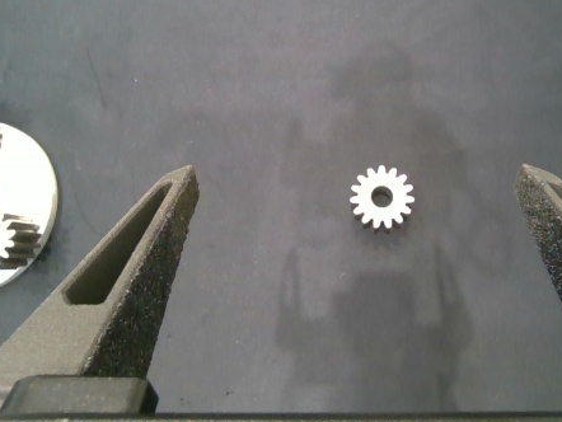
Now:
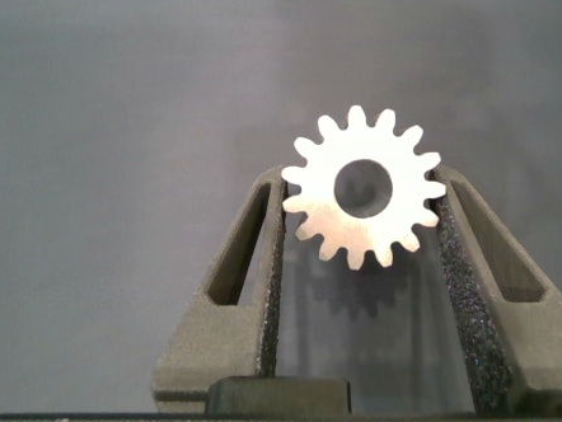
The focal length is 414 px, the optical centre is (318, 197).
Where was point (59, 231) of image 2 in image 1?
[213, 217]
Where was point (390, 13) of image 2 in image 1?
[394, 104]
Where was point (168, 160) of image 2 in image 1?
[274, 179]
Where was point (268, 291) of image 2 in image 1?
on the gripper
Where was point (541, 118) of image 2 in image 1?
[475, 157]
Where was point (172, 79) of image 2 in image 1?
[278, 137]
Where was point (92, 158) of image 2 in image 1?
[233, 178]
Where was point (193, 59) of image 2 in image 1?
[289, 127]
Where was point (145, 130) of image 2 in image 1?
[263, 163]
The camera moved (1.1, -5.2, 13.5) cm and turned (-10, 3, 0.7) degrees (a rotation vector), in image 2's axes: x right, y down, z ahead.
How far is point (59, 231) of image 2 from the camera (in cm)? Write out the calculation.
In image 1: (213, 217)
Lens distortion: small
Without the rotation = (213, 217) rotated by (10, -3, -0.7) degrees = (189, 146)
Disparity in x = 189 - 59 = 130 px
Pixels from centre = 189 - 318 = -129 px
Depth = (focal length * move right - pixels from centre * move ahead) / disparity = (414 * 1.1 - (-129) * 13.5) / 130 = (455.4 - (-1741.5)) / 130 = 2196.9 / 130 = 16.9 cm
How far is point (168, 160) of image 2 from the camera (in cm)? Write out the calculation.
In image 1: (274, 179)
Lens distortion: small
Without the rotation = (274, 179) rotated by (10, -3, -0.7) degrees = (250, 106)
Disparity in x = 250 - 168 = 82 px
Pixels from centre = 250 - 318 = -68 px
Depth = (focal length * move right - pixels from centre * move ahead) / disparity = (414 * 1.1 - (-68) * 13.5) / 82 = (455.4 - (-918)) / 82 = 1373.4 / 82 = 16.7 cm
